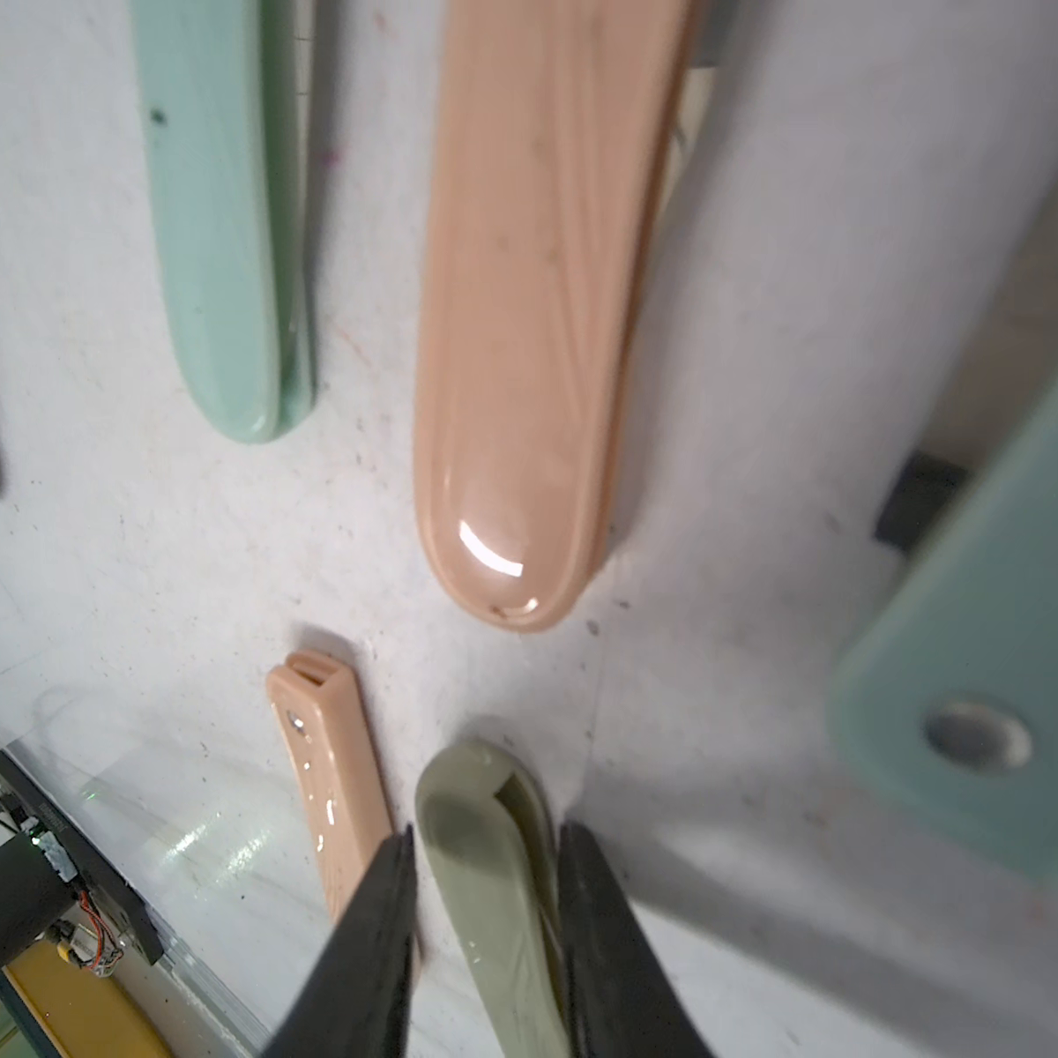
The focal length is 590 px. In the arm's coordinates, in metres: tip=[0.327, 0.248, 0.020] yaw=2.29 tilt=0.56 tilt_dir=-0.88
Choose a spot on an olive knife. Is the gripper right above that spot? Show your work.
Olive knife: at (465, 805)
Spot straight below the gripper: (486, 868)
Error right in the picture ~ -0.004 m
Error up in the picture ~ 0.012 m
Picture right, in the arm's axes = (cos(yaw), sin(yaw)) = (cos(2.29), sin(2.29)) = (-0.659, 0.752)
Picture up, in the arm's axes = (-sin(yaw), cos(yaw)) = (-0.752, -0.659)
Move = error right * picture right + error up * picture up = -0.004 * (-0.659, 0.752) + 0.012 * (-0.752, -0.659) = (-0.006, -0.011) m
New position = tip + move = (0.327, 0.248) + (-0.006, -0.011) = (0.321, 0.237) m
Distance to move = sqrt((-0.006)**2 + (-0.011)**2) = 0.013 m
Lined up (within 0.02 m)? 0.013 < 0.02, so yes
